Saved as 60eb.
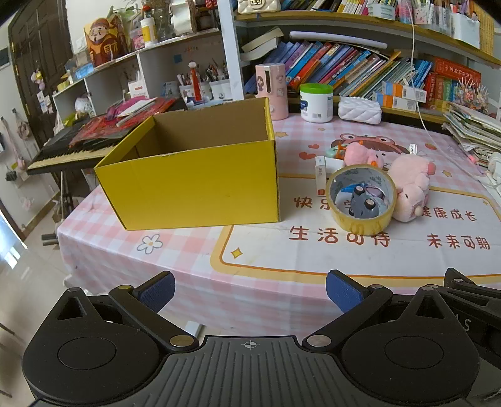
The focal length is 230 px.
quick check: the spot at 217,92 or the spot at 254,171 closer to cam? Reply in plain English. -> the spot at 254,171
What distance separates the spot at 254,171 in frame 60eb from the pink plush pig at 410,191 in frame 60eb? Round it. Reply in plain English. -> 21 cm
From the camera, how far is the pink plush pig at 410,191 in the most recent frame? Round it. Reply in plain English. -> It's 26 cm away.
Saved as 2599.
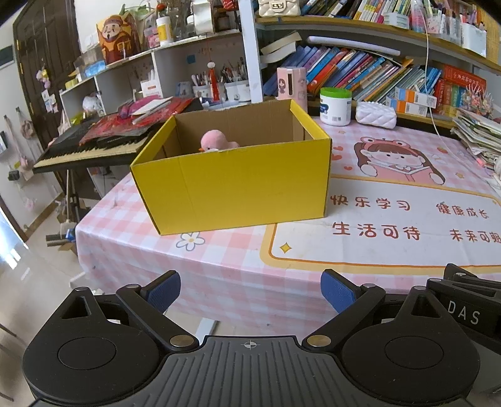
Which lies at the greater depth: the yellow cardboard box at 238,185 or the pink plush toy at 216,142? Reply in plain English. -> The pink plush toy is further away.
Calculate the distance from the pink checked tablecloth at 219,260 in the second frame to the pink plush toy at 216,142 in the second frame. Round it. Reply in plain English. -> Best guess: 21 cm.
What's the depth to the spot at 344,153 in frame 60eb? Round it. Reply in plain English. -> I'd say 38 cm.
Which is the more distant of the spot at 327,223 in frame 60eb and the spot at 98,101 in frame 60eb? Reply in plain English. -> The spot at 98,101 in frame 60eb, I'd say.
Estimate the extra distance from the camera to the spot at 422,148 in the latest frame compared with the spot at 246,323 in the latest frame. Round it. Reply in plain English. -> Roughly 12 cm farther from the camera.
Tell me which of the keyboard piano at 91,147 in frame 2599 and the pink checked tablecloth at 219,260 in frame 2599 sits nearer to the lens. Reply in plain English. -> The pink checked tablecloth is nearer.
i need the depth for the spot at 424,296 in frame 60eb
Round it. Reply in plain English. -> Roughly 7 cm.
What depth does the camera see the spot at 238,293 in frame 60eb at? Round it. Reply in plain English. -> About 26 cm.
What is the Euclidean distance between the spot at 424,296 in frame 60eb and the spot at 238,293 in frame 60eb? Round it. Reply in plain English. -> Around 21 cm.
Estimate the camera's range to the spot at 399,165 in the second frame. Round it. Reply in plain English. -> The spot at 399,165 in the second frame sits about 41 cm away.
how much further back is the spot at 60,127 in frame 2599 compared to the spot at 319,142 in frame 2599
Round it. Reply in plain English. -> 108 cm, approximately.
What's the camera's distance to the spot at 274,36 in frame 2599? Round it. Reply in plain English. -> 63 cm.
